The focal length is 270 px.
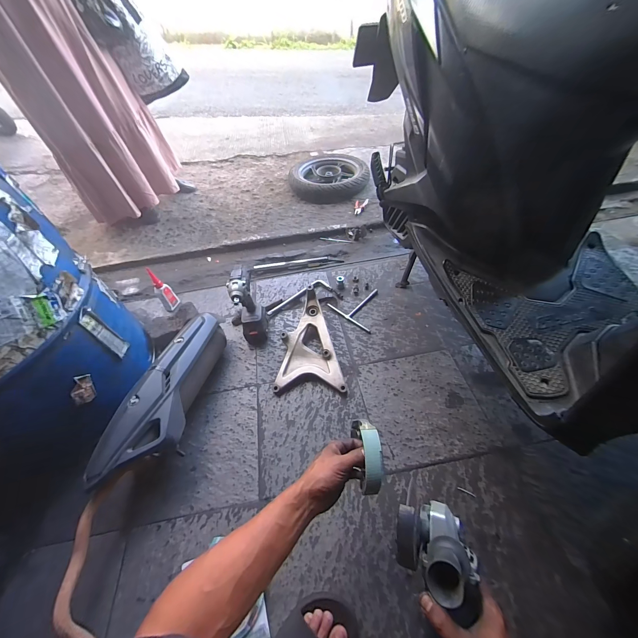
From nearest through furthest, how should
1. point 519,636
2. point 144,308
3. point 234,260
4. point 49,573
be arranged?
point 519,636 < point 49,573 < point 144,308 < point 234,260

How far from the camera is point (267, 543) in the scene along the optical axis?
374 millimetres

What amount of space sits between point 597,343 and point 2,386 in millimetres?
1119

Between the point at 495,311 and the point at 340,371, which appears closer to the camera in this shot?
the point at 495,311

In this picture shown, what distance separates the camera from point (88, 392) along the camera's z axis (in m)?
0.687

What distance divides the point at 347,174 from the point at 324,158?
0.260 m

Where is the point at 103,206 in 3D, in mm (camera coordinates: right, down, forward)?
(-1041, -544, 1322)

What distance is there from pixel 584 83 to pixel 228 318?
981mm

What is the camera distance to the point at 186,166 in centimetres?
193.3

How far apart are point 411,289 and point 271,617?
3.119ft

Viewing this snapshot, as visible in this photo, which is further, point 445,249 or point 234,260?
point 234,260

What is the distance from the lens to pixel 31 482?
623 mm

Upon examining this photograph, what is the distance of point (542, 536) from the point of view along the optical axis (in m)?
0.563

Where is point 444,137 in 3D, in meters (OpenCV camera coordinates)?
(0.257, -0.371, 0.557)

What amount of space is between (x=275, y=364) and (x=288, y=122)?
7.930 feet

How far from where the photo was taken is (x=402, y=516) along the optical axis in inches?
14.11

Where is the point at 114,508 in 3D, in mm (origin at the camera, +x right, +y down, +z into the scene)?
(-482, 445, 644)

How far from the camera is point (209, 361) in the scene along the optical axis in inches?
31.99

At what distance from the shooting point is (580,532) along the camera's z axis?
558 millimetres

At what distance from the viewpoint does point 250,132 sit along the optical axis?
2.245m

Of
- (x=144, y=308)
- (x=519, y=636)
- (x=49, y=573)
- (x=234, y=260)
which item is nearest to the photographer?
(x=519, y=636)

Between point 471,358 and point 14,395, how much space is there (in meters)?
1.117

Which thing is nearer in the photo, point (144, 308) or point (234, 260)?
point (144, 308)
